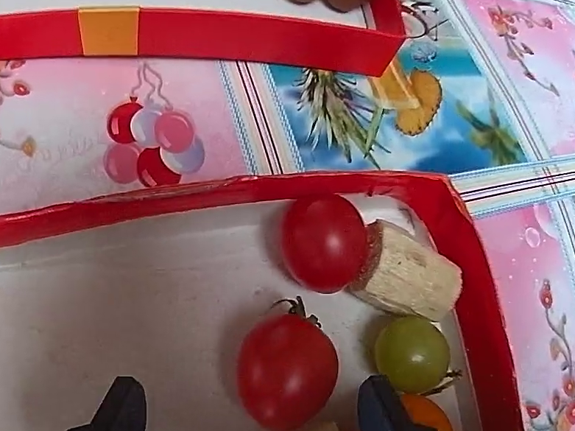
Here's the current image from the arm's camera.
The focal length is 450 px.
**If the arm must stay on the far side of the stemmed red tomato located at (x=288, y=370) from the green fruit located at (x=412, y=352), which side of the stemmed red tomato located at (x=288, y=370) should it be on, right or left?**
left

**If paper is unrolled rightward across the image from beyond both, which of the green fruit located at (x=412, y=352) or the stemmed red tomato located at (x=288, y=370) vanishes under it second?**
the green fruit

